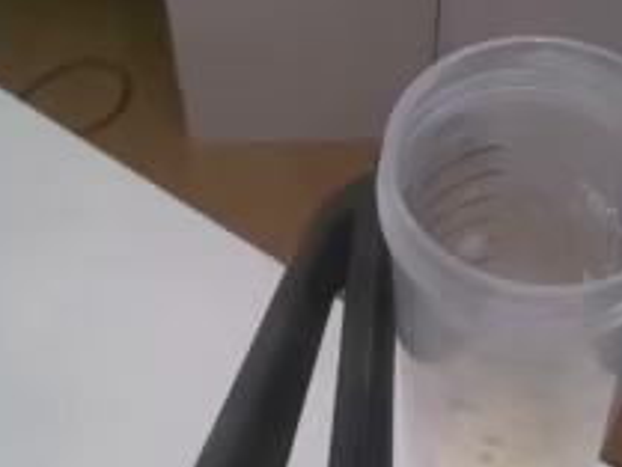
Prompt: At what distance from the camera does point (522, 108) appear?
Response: ~118 millimetres.

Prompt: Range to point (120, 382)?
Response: ~482 millimetres.

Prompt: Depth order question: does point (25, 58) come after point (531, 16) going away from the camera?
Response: Yes.

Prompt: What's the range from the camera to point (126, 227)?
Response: ~548 millimetres.

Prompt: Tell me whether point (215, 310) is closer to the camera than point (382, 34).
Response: Yes.

